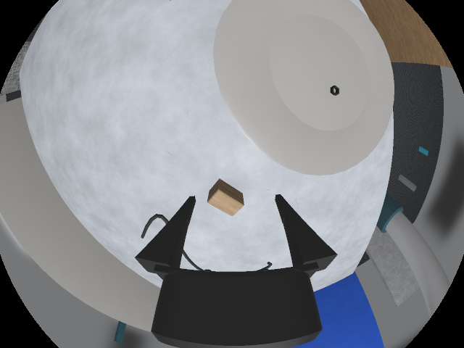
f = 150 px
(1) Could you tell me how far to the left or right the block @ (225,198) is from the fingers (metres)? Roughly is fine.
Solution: Estimate: 0.01 m left.
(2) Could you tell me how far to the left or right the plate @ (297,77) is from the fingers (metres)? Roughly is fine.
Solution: Estimate: 0.06 m right.
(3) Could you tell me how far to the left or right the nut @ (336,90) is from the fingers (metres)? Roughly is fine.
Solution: Estimate: 0.11 m right.
